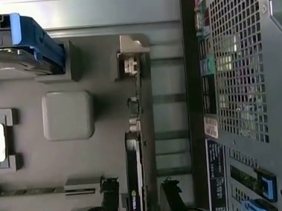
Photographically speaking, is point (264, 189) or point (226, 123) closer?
point (264, 189)

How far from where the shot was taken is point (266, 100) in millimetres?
178

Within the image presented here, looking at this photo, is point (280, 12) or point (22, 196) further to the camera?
point (22, 196)

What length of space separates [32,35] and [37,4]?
17.1 centimetres

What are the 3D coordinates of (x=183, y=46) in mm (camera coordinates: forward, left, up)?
(304, -43, 61)

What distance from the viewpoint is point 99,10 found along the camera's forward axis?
309 mm

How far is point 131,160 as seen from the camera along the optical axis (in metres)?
0.24

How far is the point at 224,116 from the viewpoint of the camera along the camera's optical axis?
25.0 centimetres

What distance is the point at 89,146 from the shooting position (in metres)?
0.30

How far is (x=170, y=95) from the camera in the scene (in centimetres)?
31.7

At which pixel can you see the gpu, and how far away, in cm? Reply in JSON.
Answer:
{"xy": [136, 198], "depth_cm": 23.6}

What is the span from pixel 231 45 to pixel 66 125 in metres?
0.14

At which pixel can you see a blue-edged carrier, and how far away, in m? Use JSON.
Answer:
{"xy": [32, 42], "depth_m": 0.156}

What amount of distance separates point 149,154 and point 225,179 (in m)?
0.08

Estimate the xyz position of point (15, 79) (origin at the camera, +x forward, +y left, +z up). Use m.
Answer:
(0.296, 0.129, 0.027)

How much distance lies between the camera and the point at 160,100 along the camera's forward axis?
0.32 m

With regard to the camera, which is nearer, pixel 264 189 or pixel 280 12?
pixel 280 12

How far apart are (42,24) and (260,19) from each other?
8.68 inches

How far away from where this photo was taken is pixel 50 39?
20.6 cm
